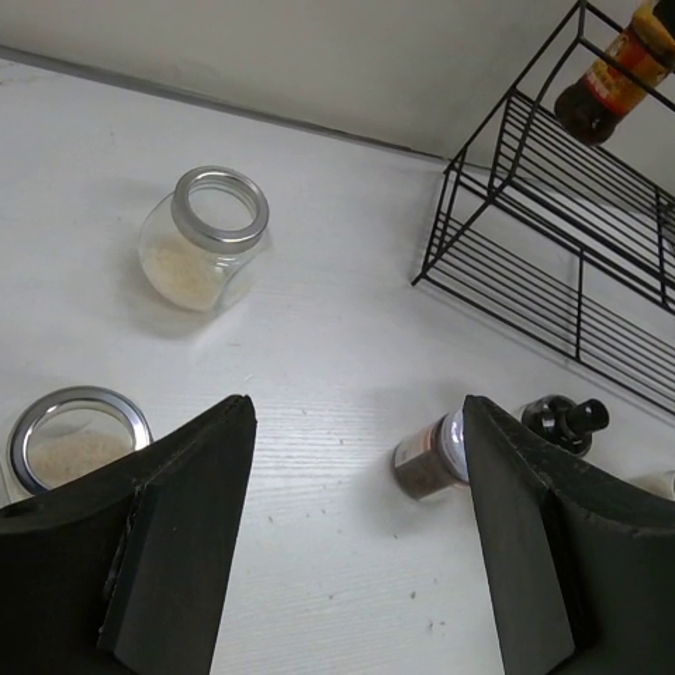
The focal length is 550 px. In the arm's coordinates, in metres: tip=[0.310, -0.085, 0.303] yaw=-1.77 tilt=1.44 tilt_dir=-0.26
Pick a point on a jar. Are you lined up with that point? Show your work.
Jar: at (198, 246)
Where the gripper would land if lowered straight down: (189, 566)
Gap right in the picture: about -0.042 m
Gap up in the picture: about 0.198 m
Picture right, in the arm's axes = (cos(yaw), sin(yaw)) = (cos(-1.77), sin(-1.77)) = (-0.198, -0.980)
Picture up, in the arm's axes = (-sin(yaw), cos(yaw)) = (0.980, -0.198)
Move = gap right * picture right + gap up * picture up = -0.042 * (-0.198, -0.980) + 0.198 * (0.980, -0.198) = (0.202, 0.002) m
Goal = tip + move = (0.310, -0.085) + (0.202, 0.002) = (0.512, -0.083) m
Length of the move = sqrt(0.202^2 + 0.002^2) = 0.202 m
Lined up (within 0.02 m)? 0.202 >= 0.02, so no
